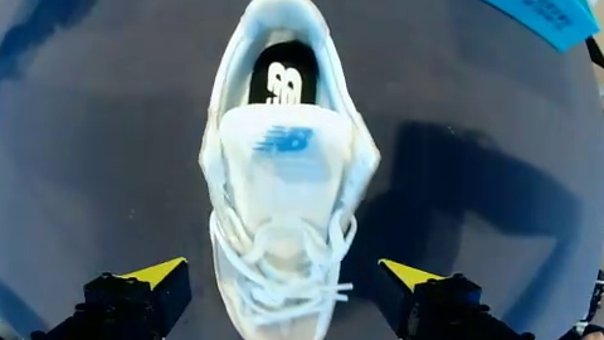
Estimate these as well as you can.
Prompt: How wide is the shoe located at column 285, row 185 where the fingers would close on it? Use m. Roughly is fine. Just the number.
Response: 0.09

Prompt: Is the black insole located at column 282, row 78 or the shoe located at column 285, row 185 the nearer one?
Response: shoe

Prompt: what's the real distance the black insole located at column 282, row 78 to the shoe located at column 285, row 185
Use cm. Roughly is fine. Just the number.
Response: 10

